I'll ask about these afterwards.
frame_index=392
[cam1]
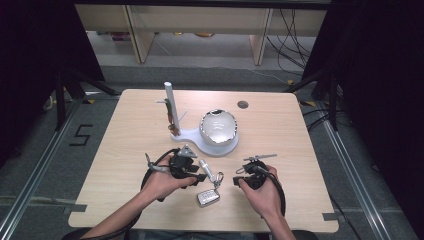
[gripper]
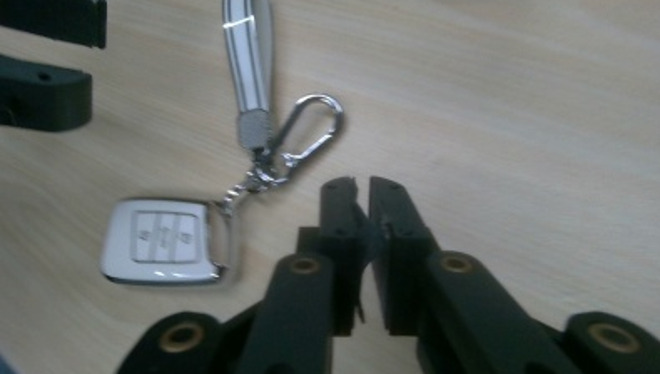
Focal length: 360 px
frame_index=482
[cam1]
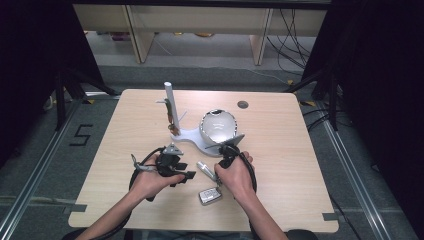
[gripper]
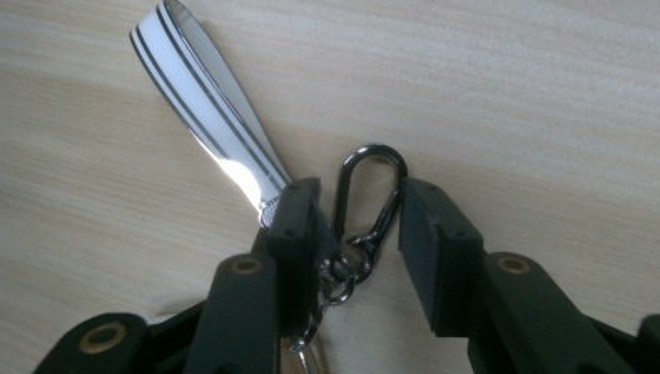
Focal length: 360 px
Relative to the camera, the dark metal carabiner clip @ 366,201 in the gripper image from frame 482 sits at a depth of 122 mm.
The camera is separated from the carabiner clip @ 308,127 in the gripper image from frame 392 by 164 mm.
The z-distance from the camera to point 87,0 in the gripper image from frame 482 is 137 mm.
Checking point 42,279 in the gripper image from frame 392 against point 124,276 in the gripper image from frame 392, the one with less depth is point 124,276 in the gripper image from frame 392.
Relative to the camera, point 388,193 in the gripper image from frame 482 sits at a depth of 120 mm.
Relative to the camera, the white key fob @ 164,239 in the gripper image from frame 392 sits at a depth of 154 mm.
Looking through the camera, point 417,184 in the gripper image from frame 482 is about 92 mm away.
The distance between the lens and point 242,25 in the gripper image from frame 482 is 124 mm.
